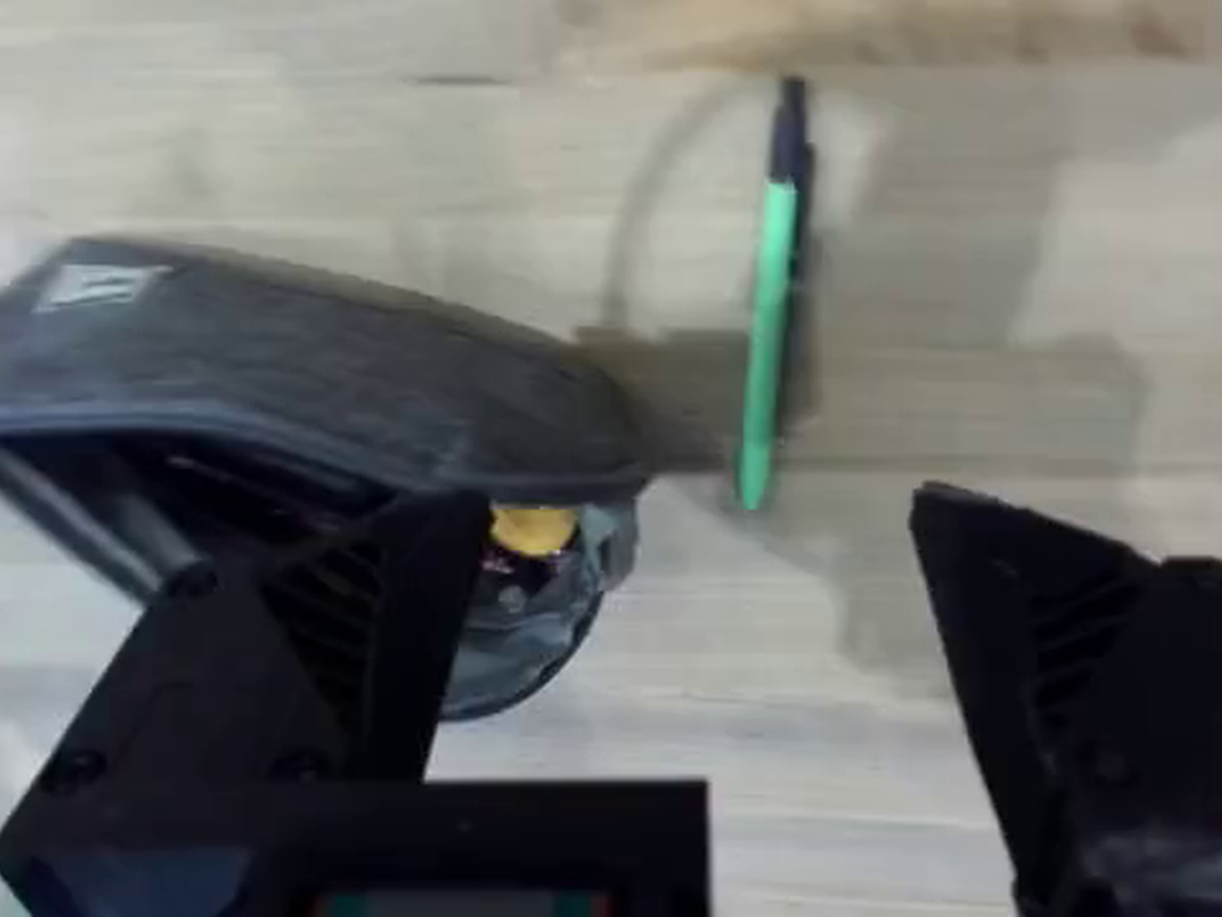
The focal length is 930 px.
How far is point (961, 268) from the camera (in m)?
0.309
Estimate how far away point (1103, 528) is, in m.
0.326
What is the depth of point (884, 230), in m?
0.309
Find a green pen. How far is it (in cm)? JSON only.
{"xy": [787, 164], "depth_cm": 30.0}
